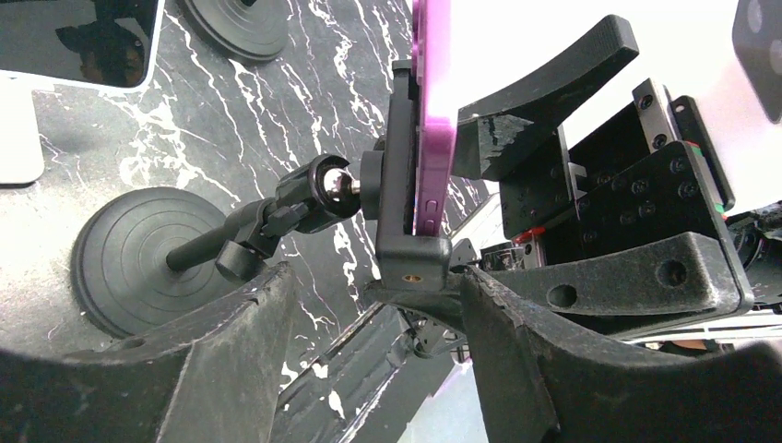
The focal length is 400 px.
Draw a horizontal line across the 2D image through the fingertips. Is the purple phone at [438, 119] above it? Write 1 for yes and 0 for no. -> 1
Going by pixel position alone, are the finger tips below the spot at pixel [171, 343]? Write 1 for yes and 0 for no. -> 0
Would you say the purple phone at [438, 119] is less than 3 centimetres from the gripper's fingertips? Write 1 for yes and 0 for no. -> 0
